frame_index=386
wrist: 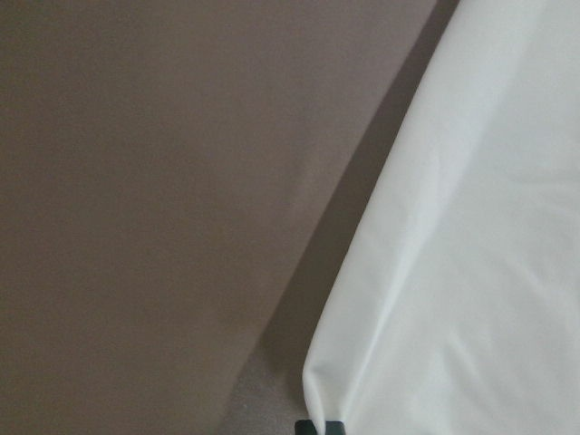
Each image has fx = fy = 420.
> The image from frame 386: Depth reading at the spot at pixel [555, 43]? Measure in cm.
20.0 centimetres
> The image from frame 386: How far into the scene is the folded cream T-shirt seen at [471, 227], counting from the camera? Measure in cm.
19.5 centimetres
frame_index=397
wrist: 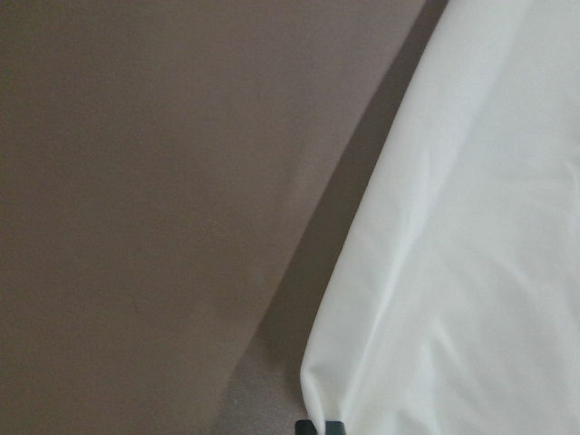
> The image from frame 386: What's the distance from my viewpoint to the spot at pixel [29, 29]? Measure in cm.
16.1 centimetres
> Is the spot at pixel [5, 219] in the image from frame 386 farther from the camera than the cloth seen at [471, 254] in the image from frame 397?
No
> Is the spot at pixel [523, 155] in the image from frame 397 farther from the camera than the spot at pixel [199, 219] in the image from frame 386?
Yes
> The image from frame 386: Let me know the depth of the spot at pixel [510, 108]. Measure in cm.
19.7 centimetres
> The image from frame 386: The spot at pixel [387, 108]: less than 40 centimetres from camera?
Yes
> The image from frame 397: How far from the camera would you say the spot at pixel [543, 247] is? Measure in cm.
20.4 centimetres
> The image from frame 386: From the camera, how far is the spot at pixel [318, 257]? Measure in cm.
18.5 centimetres
